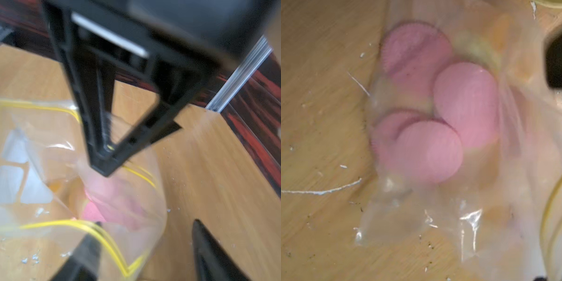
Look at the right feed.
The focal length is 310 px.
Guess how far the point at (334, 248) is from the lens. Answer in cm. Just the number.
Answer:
27.1
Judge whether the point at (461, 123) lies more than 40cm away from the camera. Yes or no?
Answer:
No.
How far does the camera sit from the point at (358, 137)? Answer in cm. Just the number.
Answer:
23.5
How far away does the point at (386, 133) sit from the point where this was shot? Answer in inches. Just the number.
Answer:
9.1
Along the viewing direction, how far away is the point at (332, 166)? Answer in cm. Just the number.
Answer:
24.5
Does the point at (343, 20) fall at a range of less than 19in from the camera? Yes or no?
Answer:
Yes.
